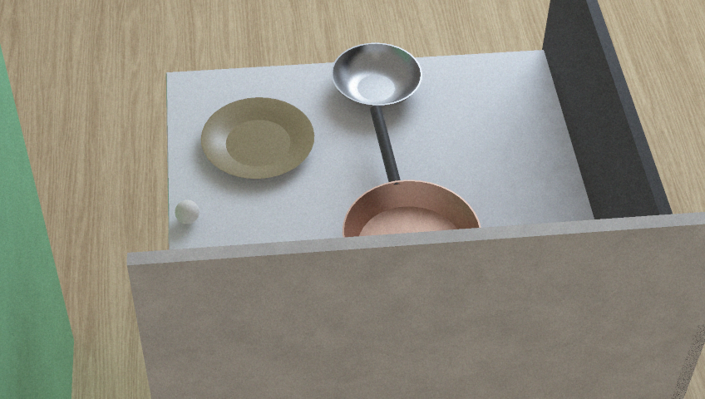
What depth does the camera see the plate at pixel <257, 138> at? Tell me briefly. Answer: Approximately 2.43 m.
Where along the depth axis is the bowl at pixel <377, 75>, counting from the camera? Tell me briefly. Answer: 2.55 m, roughly.
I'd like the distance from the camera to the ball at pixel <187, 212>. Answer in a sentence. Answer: I'd estimate 2.27 m.
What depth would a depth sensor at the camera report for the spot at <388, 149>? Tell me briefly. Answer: 2.35 m from the camera.
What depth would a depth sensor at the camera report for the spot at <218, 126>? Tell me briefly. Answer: Maybe 2.44 m.
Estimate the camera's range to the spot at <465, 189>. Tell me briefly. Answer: Somewhere near 2.36 m.
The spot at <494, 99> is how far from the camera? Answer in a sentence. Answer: It's 2.52 m away.
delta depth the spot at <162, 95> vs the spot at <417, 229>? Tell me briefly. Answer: Around 1.48 m deeper.
